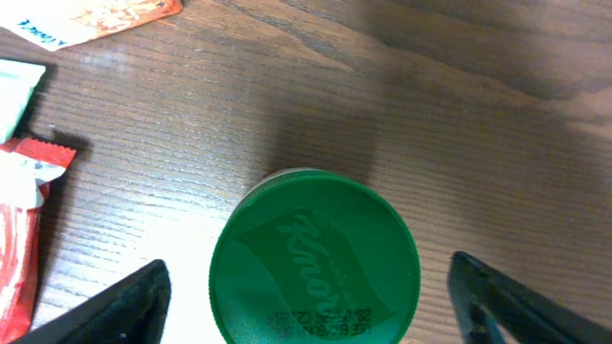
<question>From the camera's view, a person staring at the green-lidded Kraft canister hears 'look at the red packet at (34,161)'. Which way do they turn, right or left?</question>
<answer>Left.</answer>
<question>Pushing the red packet at (34,161) over toward the green-lidded Kraft canister: right or left, camera view?</question>
<answer>Right.</answer>
<question>If the photo were flipped upside down, which of the red packet at (34,161) or the green-lidded Kraft canister would end up nearer the bottom edge?</question>
<answer>The red packet.</answer>
<question>If the image is read out row by row starting from the top, is the red packet at (34,161) reached after the green-lidded Kraft canister?</question>
<answer>No.</answer>
<question>Suppose a person claims the green-lidded Kraft canister is farther from the lens than the red packet at (34,161). Is that person right or wrong?</question>
<answer>Wrong.</answer>
<question>Suppose one were moved onto the camera's line of sight to the other, both keeping their distances. Which of the green-lidded Kraft canister or the red packet at (34,161) would be blocked?</question>
<answer>The red packet.</answer>
